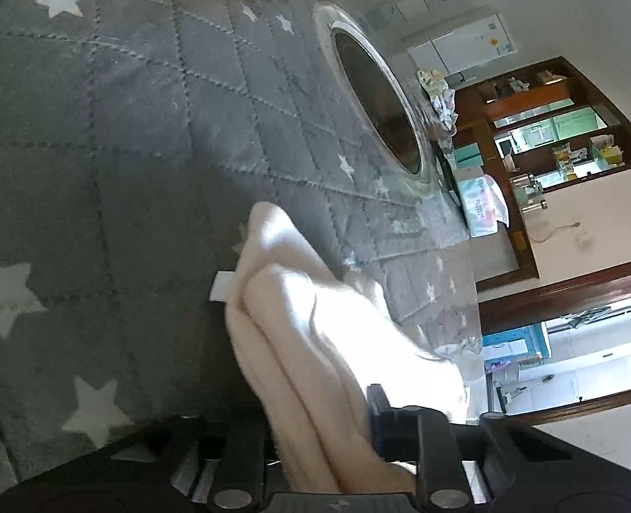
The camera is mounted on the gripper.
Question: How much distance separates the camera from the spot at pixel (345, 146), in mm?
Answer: 305mm.

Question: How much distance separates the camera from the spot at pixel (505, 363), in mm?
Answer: 3059mm.

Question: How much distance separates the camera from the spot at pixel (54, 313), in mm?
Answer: 91mm.

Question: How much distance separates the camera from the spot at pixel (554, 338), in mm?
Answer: 3192mm.

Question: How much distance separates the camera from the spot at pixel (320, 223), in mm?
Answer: 233mm.

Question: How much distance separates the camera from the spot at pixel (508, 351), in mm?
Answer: 2850mm.

